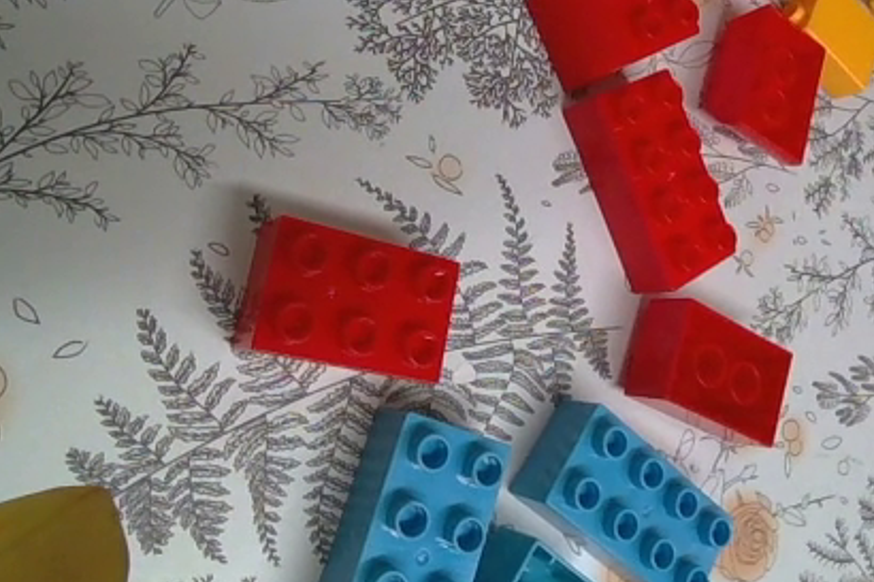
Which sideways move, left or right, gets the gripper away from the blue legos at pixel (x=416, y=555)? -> right
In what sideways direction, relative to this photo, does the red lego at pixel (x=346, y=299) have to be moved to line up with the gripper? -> right
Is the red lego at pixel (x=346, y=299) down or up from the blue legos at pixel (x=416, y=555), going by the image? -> up
